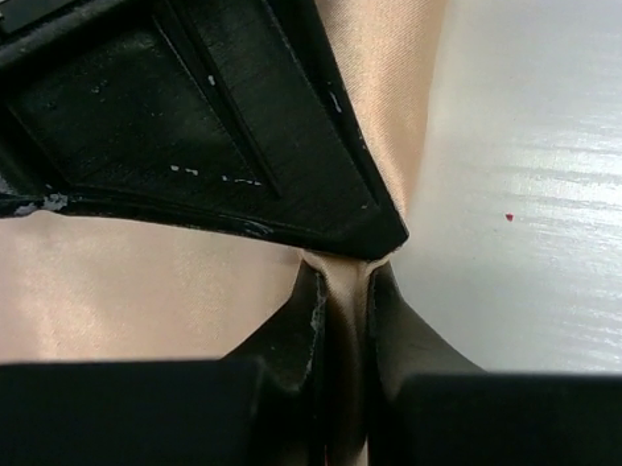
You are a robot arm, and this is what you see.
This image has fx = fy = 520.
### Is the fingertip distance to the beige cloth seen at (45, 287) shorter than 2.4 inches?
Nope.

